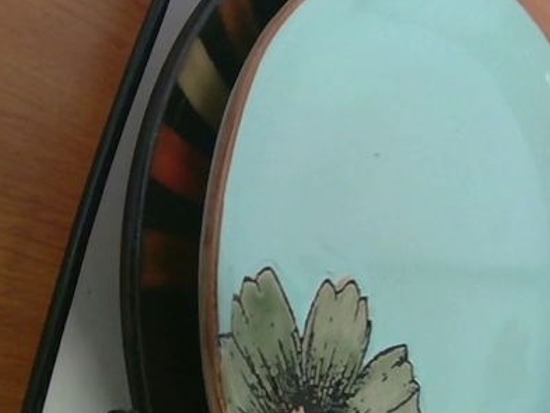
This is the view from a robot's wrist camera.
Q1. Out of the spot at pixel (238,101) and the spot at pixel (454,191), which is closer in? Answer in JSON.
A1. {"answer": "spot at pixel (238,101)"}

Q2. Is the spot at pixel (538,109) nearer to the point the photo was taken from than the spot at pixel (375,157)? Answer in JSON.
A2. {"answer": false}

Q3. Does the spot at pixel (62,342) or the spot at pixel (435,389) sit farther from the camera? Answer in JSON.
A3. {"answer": "spot at pixel (435,389)"}

